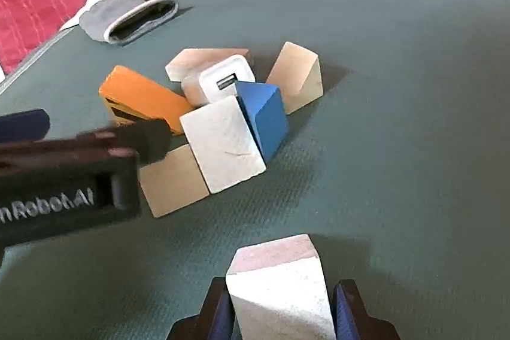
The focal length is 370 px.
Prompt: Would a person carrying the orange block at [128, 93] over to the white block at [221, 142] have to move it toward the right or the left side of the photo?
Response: right

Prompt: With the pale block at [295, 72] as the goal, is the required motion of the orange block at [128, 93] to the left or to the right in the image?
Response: right

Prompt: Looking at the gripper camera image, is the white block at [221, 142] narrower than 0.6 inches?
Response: no

